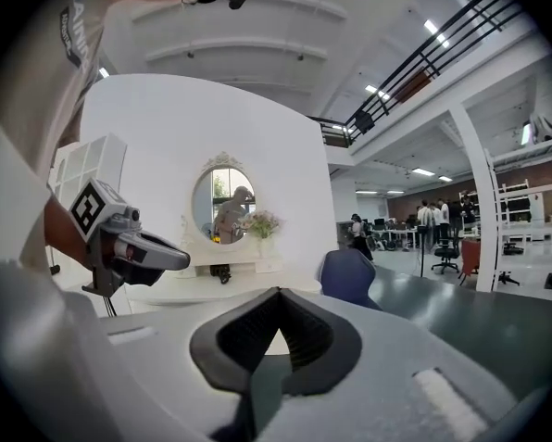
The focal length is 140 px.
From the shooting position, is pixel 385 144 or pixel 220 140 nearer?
pixel 220 140

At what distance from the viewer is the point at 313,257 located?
3.491 ft

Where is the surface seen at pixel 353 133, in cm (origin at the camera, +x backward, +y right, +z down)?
(-294.4, 194.4, -221.3)

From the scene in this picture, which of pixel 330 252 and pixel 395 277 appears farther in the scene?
pixel 395 277

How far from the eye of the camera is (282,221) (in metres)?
0.89

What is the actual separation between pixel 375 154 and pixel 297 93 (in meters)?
3.17

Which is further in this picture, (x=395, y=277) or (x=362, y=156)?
(x=362, y=156)

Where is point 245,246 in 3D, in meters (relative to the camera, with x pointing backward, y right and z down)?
(-0.946, -0.207, 0.172)

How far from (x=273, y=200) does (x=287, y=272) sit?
1.671 ft

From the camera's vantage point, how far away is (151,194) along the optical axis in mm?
868

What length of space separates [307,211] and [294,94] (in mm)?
4629

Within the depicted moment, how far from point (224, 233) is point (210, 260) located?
21.2 centimetres

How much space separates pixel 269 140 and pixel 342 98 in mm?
4333

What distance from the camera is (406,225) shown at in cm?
375.3

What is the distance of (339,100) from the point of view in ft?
10.89

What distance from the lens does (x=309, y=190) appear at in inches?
42.87

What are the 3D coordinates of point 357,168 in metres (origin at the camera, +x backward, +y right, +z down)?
(-3.064, 2.001, -1.314)

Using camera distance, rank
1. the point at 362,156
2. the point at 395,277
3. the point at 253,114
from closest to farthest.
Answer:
the point at 253,114 → the point at 395,277 → the point at 362,156

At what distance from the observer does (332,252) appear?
3.415 ft

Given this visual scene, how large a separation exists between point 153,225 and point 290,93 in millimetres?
4997

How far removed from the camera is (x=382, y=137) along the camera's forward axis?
78.94 inches

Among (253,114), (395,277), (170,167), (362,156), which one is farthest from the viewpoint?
(362,156)

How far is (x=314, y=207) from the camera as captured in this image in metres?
1.09
